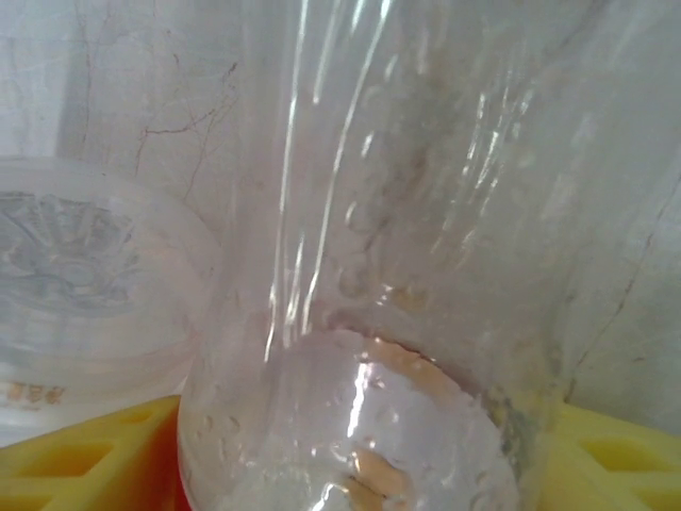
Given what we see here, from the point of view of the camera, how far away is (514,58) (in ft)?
0.256

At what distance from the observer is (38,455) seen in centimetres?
6.6

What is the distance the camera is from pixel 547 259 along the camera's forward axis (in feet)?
0.278

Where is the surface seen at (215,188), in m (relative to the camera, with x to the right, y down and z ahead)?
(-0.034, -0.019, 0.117)

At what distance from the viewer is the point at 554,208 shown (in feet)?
0.269

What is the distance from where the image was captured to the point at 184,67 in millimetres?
111

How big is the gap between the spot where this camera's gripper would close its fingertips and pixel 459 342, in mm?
31

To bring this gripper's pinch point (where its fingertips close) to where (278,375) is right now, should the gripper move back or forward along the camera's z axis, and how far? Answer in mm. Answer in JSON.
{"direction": "back", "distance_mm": 23}

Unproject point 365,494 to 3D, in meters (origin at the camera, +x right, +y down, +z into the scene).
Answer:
(0.004, 0.034, 0.060)

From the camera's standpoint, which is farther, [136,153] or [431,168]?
[136,153]

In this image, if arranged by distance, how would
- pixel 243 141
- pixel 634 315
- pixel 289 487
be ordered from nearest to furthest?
pixel 289 487 → pixel 634 315 → pixel 243 141

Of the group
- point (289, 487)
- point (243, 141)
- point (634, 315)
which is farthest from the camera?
point (243, 141)

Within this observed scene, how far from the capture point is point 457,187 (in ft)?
0.288

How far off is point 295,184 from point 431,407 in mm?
63

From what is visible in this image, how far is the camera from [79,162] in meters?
0.140

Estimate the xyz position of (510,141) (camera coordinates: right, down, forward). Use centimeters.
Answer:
(3.4, -2.3, 8.2)

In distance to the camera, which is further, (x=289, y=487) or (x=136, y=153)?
(x=136, y=153)

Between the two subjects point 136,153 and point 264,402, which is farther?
point 136,153

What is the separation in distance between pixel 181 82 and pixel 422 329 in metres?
0.091

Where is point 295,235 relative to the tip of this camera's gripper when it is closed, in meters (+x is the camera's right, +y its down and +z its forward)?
(-0.011, -0.040, 0.011)

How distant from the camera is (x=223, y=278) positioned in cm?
11.9

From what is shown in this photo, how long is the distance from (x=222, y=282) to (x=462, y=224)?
6.8cm

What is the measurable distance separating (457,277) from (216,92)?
0.252ft

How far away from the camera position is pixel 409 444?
6.2 centimetres

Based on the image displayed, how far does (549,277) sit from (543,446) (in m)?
0.033

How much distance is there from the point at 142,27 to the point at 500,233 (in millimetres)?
109

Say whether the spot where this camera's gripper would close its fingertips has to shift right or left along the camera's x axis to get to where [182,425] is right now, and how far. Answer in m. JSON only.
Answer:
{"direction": "left", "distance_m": 0.028}
